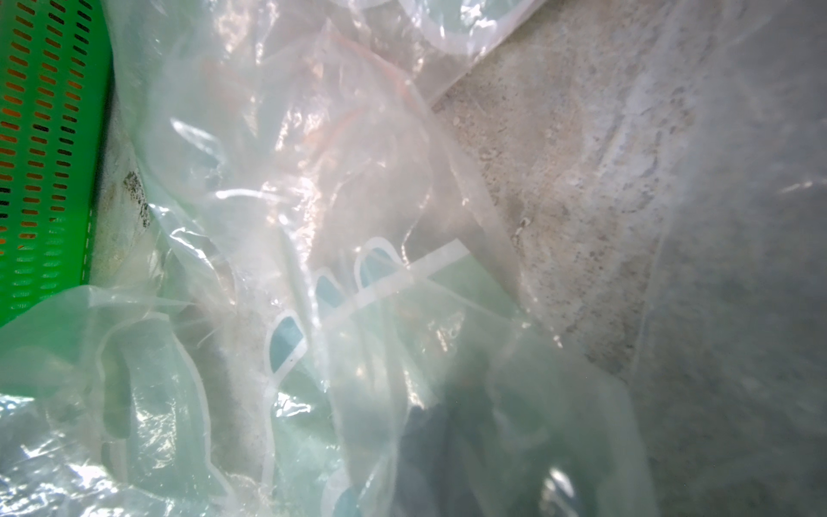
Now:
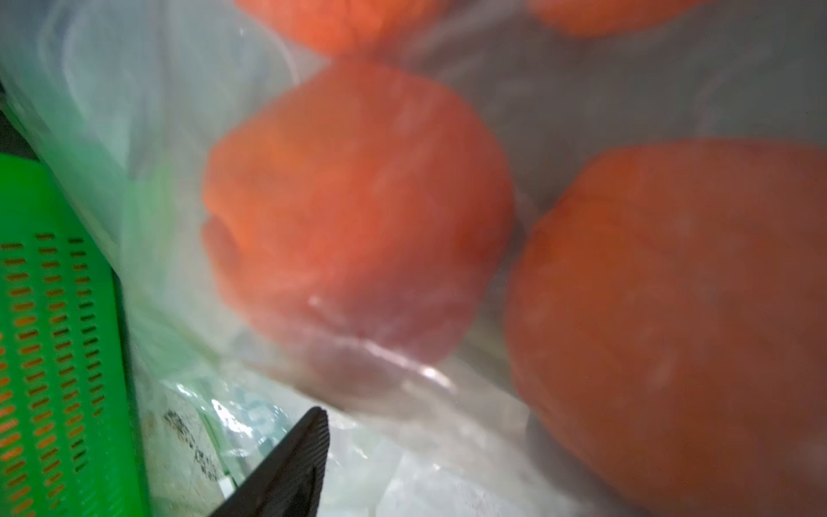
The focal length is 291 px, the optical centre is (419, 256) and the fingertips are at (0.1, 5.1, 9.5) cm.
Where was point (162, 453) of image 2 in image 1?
[114, 224]
